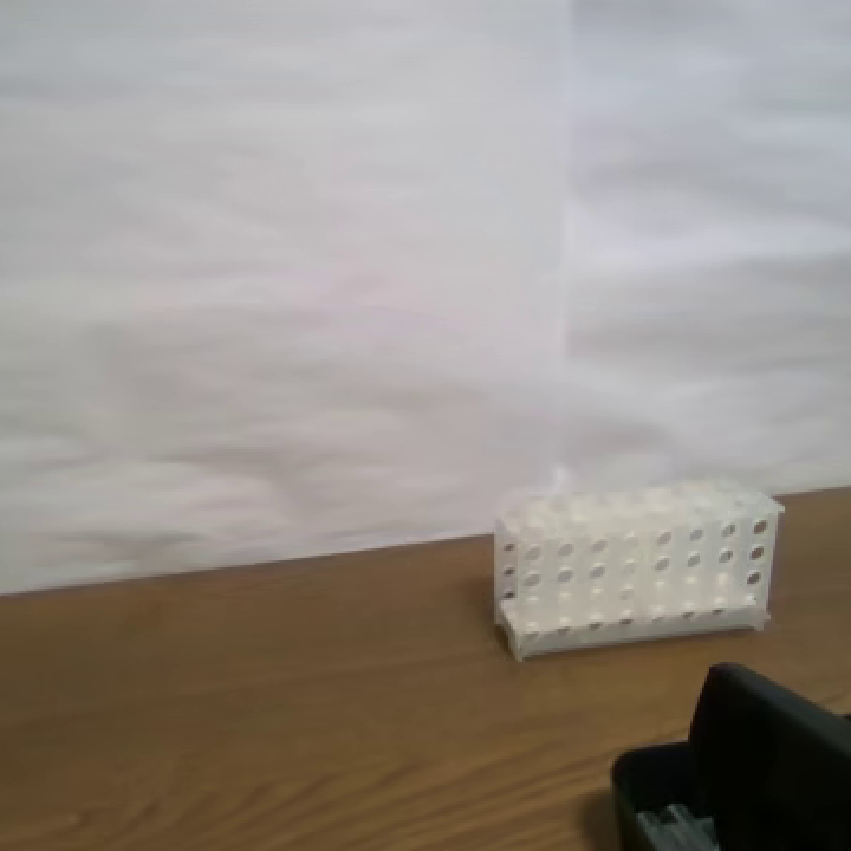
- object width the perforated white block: 100 millimetres.
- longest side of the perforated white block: 189 millimetres.
